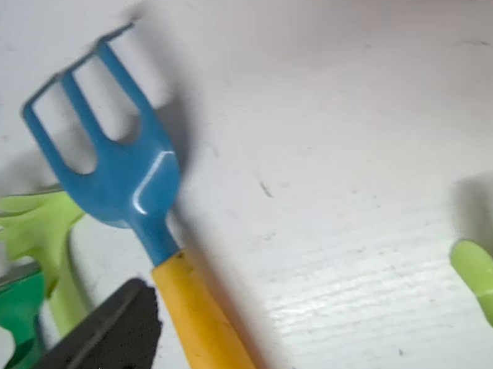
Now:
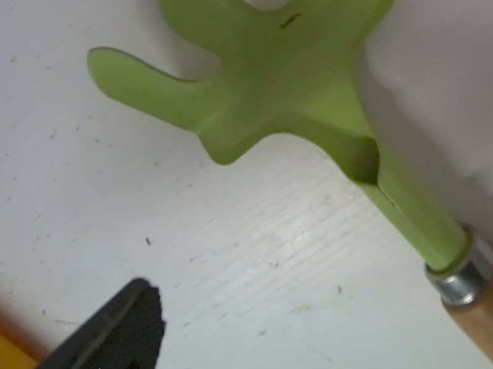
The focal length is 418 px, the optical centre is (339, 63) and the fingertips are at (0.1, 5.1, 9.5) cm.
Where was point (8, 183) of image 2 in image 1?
[312, 268]
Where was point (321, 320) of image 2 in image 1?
out of view
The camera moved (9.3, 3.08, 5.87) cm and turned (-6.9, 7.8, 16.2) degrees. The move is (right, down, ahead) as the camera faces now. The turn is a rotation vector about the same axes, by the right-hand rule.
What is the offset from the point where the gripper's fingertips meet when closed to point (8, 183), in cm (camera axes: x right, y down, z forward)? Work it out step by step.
Match in image 1: (312, 268)
Lens distortion: small
Corrected for the turn = (312, 268) rotated by (6.9, -7.8, -16.2) degrees = (307, 218)
Parallax in x = 307 − 8 = 299 px
Pixels from centre = 307 − 339 = -32 px
Depth = (focal length × move right − pixels from centre × move ahead) ÷ parallax = (418 × 9.3 − (-32) × 5.87) ÷ 299 = (3887.4 − (-187.84)) ÷ 299 = 4075.24 ÷ 299 = 13.6 cm
Right of the camera ≈ -10.8 cm
Down from the camera ≈ 3.7 cm
From the fingertips = (right, down, depth) − fingertips = (-10.8, 3.7, 13.6) − (0.1, 5.1, 9.5) = (-10.9, -1.4, 4.1) cm
Between the fingers? no
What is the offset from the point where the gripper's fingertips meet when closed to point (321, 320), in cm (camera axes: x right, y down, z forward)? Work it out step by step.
Match in image 1: out of view, so can't triangulate
Estimated depth ≈ 13.9 cm
Right of the camera ≈ -0.6 cm
Down from the camera ≈ 8.0 cm
From the fingertips = (right, down, depth) − fingertips = (-0.6, 8.0, 13.9) − (0.1, 5.1, 9.5) = (-0.7, 2.9, 4.4) cm
Between the fingers? no
